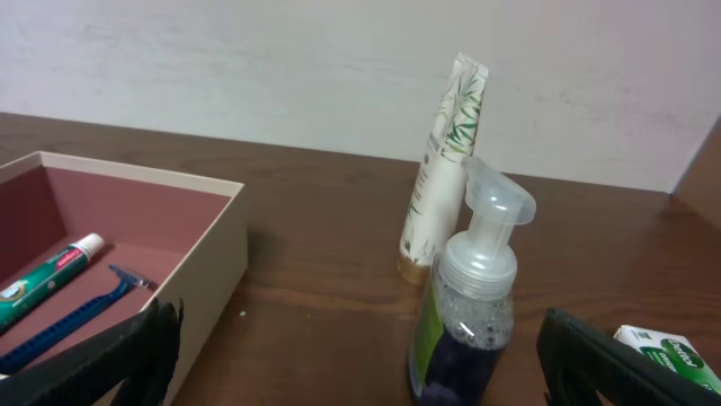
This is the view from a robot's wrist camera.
Q: If this photo were flipped top to bottom, would the green packet at (x=667, y=347) appear to the left or right of the white leaf-printed tube?
A: Right
Q: If this image had been mistakenly mirrored left-to-right, on which side of the green packet at (x=667, y=347) would the white leaf-printed tube appear, left or right?
A: Right
